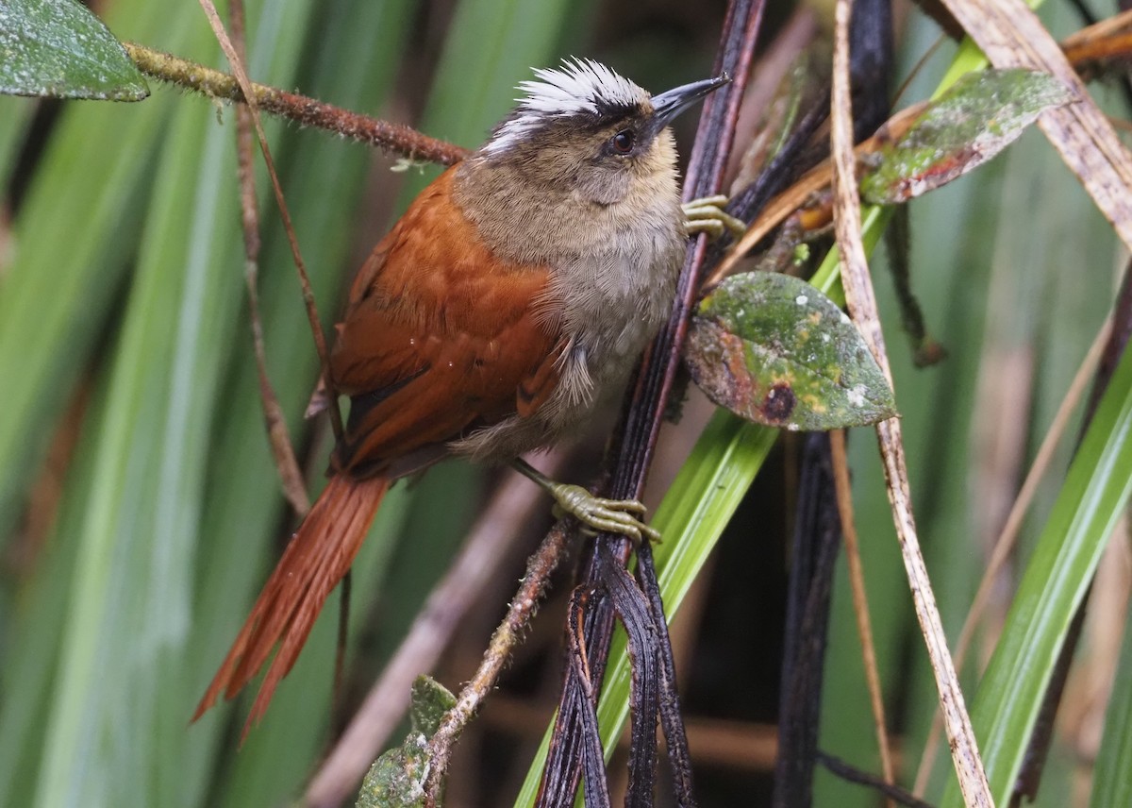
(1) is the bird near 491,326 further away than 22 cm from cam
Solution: yes
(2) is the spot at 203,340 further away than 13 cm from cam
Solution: yes
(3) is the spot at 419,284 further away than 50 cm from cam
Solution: no
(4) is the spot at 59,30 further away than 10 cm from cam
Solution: yes
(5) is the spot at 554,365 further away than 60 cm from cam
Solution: no
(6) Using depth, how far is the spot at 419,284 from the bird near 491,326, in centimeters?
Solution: My estimate is 1.6 cm.
